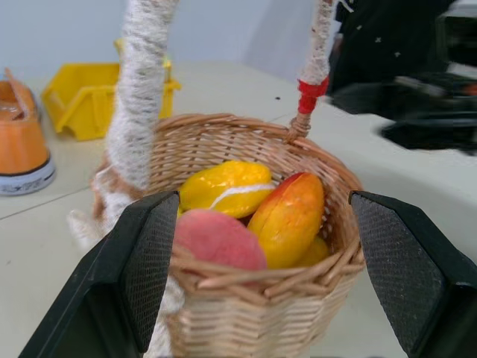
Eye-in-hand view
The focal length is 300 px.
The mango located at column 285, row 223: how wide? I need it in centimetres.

about 4.9 cm

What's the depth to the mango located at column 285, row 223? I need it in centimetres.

about 21.8 cm

